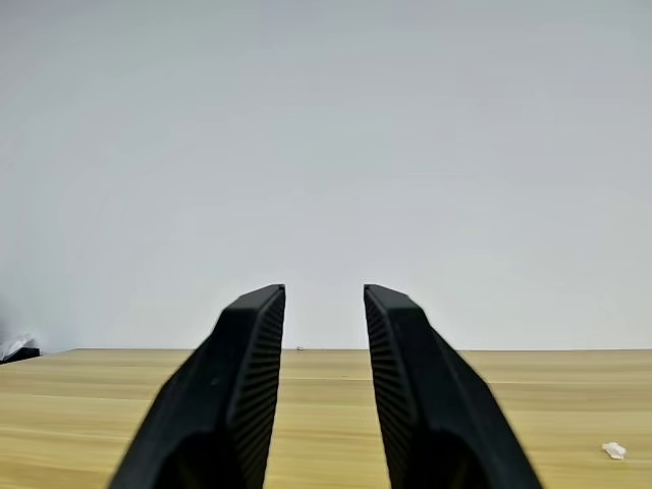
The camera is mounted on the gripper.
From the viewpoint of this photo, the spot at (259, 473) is 6.7 centimeters away.
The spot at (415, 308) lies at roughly 7.3 centimeters from the camera.
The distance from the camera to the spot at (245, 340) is 6.5 centimeters.
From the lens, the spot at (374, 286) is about 9.4 centimeters away.
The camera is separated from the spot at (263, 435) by 6.9 centimeters.
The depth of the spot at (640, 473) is 25.8 centimeters.
